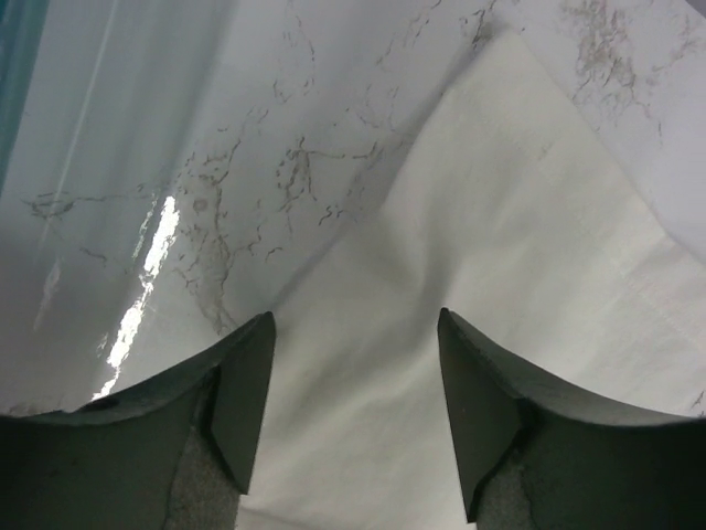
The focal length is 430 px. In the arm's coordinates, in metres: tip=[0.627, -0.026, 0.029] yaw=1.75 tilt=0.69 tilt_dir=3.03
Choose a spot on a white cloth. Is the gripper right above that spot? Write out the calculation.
White cloth: pixel (511, 223)
Spot straight below the gripper: (348, 311)
Gap right in the image ≈ 0.063 m
Gap up in the image ≈ 0.030 m
Image right, in the arm's axes = (cos(yaw), sin(yaw)) = (cos(1.75), sin(1.75)) = (-0.178, 0.984)
Image up, in the arm's axes = (-sin(yaw), cos(yaw)) = (-0.984, -0.178)
Move = gap right · image right + gap up · image up = 0.063 · (-0.178, 0.984) + 0.030 · (-0.984, -0.178) = (-0.041, 0.057) m
New position = tip + move = (0.627, -0.026) + (-0.041, 0.057) = (0.586, 0.031) m
Length of the move = √((-0.041)² + 0.057²) = 0.070 m
Lined up (within 0.02 m)? 0.070 ≥ 0.02, so no
